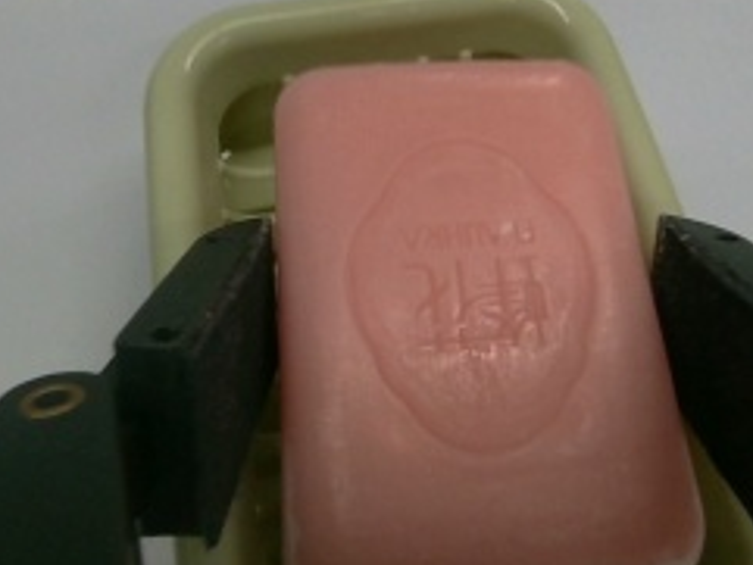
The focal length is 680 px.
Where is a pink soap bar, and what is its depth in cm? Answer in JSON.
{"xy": [488, 469], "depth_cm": 7.3}
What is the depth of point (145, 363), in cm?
6.5
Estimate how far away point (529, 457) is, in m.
0.074
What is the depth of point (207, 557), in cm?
7.8
